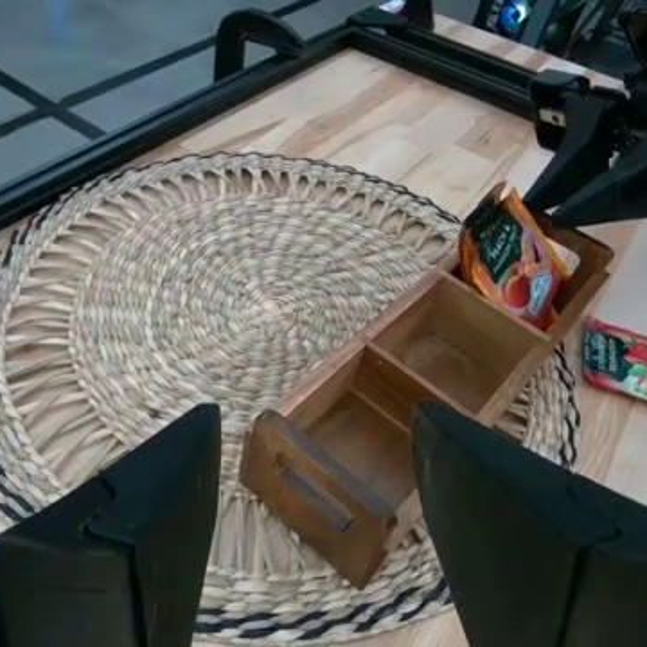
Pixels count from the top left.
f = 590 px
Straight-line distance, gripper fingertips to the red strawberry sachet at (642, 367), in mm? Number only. 353
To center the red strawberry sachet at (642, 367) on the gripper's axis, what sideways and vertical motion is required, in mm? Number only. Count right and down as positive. [232, 96]
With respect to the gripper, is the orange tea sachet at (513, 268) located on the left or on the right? right
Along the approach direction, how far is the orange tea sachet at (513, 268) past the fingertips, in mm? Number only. 234
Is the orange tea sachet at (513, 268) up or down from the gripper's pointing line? down
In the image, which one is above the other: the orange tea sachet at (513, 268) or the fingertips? the orange tea sachet at (513, 268)
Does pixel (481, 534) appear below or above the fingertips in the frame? below
